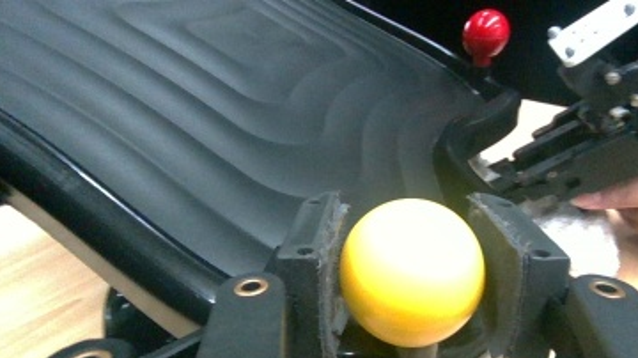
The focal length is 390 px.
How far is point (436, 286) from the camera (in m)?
0.081
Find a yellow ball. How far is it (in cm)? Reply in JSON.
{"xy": [412, 270], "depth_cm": 8.2}
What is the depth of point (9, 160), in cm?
11.9
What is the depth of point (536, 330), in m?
0.078
